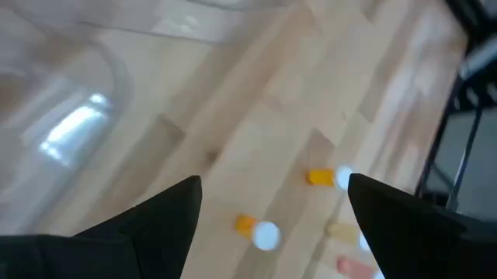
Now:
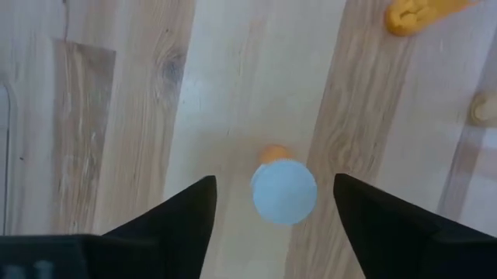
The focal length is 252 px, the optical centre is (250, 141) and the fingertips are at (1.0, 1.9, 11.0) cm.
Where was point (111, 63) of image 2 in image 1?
[181, 140]
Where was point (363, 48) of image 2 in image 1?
[295, 185]
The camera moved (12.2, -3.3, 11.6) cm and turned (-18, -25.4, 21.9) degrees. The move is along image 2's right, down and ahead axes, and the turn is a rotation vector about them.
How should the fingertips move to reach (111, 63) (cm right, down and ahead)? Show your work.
Same point in image 1: (181, 140)
Lens distortion: small
Corrected for the turn = (181, 140) rotated by (18, 25.4, -21.9) degrees = (282, 65)
Shift in x = 282 - 111 = 171 px
Pixels from centre = 282 - 250 = 32 px
Depth = (focal length × move right - pixels from centre × move ahead) / shift = (252 × 12.2 - 32 × 11.6) / 171 = (3074.4 - 371.2) / 171 = 2703.2 / 171 = 15.8 cm
Right of the camera = (x - centre x) × depth / focal length = (111 - 250) × 15.8 / 252 = -8.7 cm
Down from the camera = (y - centre y) × depth / focal length = (63 - 141) × 15.8 / 252 = -4.9 cm
Offset = (right, down, depth) - fingertips = (-8.7, -4.9, 15.8) - (1.0, 1.9, 11.0) = (-9.7, -6.8, 4.8) cm
Is that point where the fingertips would close? no
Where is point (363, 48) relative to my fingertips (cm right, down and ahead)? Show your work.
Same point in image 1: (295, 185)
Lens distortion: small
Corrected for the turn = (295, 185) rotated by (18, 25.4, -21.9) degrees = (429, 57)
Shift in x = 429 - 363 = 66 px
Pixels from centre = 429 - 250 = 179 px
Depth = (focal length × move right - pixels from centre × move ahead) / shift = (252 × 12.2 - 179 × 11.6) / 66 = (3074.4 - 2076.4) / 66 = 998 / 66 = 15.1 cm
Right of the camera = (x - centre x) × depth / focal length = (363 - 250) × 15.1 / 252 = 6.8 cm
Down from the camera = (y - centre y) × depth / focal length = (48 - 141) × 15.1 / 252 = -5.6 cm
Offset = (right, down, depth) - fingertips = (6.8, -5.6, 15.1) - (1.0, 1.9, 11.0) = (5.8, -7.5, 4.1) cm
Is that point where the fingertips would close? no
